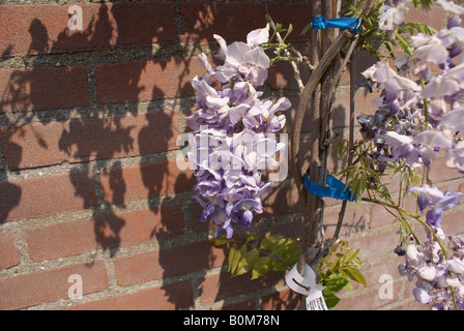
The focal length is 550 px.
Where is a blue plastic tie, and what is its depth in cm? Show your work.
Location: (337, 23)
Endpoints: (313, 22), (360, 24)
Apparent size = sqrt((360 - 313)**2 + (24 - 22)**2) = 47 px
True size ~ 4.9 cm
Distance = focal length * true size / apparent size = 550 * 4.9 / 47 = 57.3 cm
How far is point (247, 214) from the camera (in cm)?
57.6
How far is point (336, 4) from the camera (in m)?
0.601
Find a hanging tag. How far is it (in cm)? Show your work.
Location: (302, 281)
Endpoints: (286, 275), (323, 289)
Apparent size = sqrt((323 - 286)**2 + (289 - 275)**2) = 40 px
True size ~ 4.9 cm
Distance = focal length * true size / apparent size = 550 * 4.9 / 40 = 67.4 cm
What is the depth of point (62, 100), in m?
0.666
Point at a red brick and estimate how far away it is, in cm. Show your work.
Location: (105, 232)
Endpoints: (28, 246), (181, 219)
Apparent size = sqrt((181 - 28)**2 + (246 - 219)**2) = 155 px
True size ~ 20.8 cm
Distance = focal length * true size / apparent size = 550 * 20.8 / 155 = 73.8 cm
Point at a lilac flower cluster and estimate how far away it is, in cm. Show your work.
Location: (233, 132)
Endpoints: (227, 236), (252, 31)
Apparent size = sqrt((252 - 227)**2 + (236 - 31)**2) = 207 px
True size ~ 21.5 cm
Distance = focal length * true size / apparent size = 550 * 21.5 / 207 = 57.1 cm
